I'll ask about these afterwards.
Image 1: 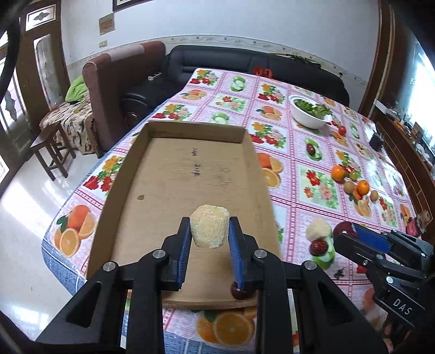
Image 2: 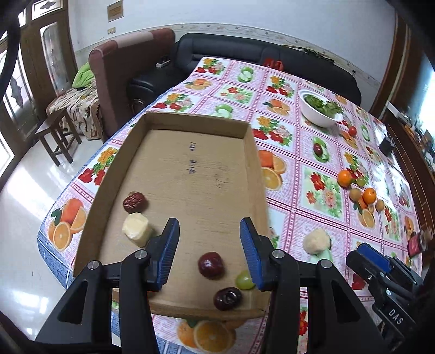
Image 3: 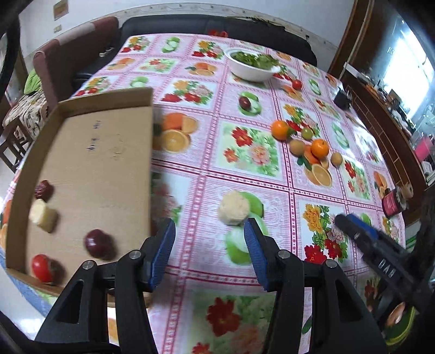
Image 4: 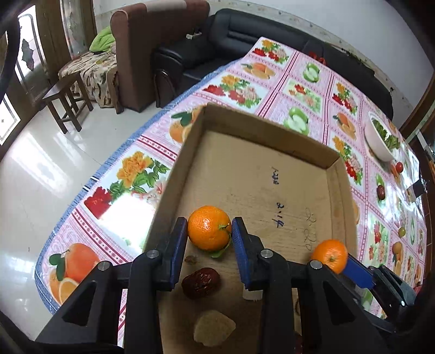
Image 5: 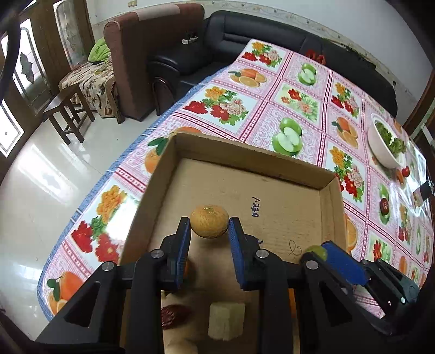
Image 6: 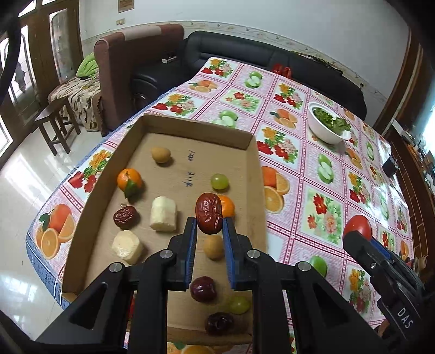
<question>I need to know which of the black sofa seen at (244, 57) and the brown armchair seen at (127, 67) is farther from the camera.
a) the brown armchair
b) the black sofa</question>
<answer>b</answer>
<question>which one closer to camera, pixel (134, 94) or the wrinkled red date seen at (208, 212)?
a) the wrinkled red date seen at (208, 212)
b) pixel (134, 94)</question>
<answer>a</answer>
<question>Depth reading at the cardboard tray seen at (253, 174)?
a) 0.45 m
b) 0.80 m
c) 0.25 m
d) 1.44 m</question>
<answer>c</answer>
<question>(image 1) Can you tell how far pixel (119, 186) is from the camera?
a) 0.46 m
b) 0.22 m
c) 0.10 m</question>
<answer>b</answer>
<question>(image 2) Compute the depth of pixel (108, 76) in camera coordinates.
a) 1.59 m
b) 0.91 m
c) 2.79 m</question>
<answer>b</answer>
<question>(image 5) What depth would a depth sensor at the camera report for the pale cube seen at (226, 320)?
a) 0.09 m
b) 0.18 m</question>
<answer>a</answer>
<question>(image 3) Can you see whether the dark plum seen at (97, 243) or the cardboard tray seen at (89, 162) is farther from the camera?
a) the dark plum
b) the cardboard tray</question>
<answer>b</answer>
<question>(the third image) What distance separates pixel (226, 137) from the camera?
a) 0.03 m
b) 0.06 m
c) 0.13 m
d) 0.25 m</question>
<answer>d</answer>
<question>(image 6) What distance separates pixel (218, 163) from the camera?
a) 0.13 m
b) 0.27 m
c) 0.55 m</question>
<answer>b</answer>
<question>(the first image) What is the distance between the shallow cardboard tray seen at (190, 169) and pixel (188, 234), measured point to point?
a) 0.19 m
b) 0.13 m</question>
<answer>a</answer>
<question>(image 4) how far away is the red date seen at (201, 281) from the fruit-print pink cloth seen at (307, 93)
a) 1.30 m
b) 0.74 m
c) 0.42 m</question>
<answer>c</answer>
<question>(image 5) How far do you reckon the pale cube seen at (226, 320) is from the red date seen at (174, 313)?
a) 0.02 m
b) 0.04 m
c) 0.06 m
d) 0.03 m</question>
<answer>b</answer>
